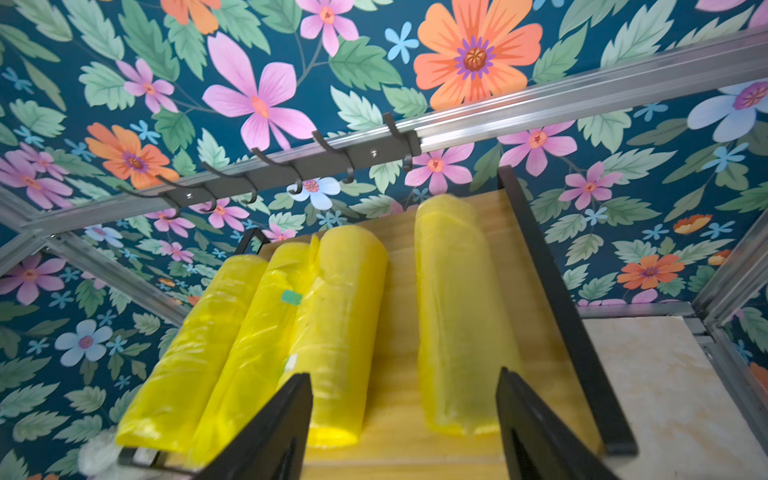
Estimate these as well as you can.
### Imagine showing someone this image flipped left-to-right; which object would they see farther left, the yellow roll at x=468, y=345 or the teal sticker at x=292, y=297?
the yellow roll

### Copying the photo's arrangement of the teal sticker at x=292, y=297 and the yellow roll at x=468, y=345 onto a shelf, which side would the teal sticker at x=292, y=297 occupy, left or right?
left

